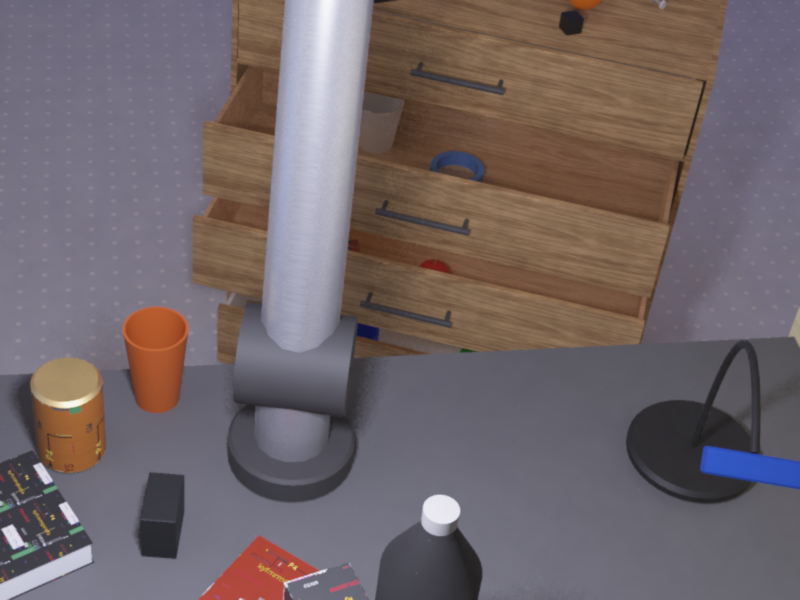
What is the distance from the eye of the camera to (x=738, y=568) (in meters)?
1.57

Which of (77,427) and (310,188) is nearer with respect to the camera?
(310,188)

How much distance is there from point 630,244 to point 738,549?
0.84 m

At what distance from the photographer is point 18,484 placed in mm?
1528

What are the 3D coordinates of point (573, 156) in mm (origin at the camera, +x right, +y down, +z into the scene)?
(312, -258, 2633)

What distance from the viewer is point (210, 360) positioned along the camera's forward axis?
2915 millimetres

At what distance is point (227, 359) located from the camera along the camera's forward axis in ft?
9.47

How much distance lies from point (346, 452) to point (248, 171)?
954 mm

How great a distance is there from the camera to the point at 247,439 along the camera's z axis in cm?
160.1

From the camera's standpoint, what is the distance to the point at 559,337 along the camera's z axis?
96.52 inches

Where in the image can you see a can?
(68, 414)

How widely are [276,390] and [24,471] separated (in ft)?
0.94

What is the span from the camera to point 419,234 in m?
2.45

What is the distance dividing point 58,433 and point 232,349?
52.20 inches

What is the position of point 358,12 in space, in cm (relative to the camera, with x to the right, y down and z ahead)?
(-3.8, -26.0, 132.4)

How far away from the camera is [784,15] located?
4.15 metres

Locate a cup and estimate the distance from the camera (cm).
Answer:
[156,365], 160.2 cm

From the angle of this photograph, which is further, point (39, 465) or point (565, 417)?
point (565, 417)

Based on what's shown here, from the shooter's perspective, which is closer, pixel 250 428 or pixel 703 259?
pixel 250 428
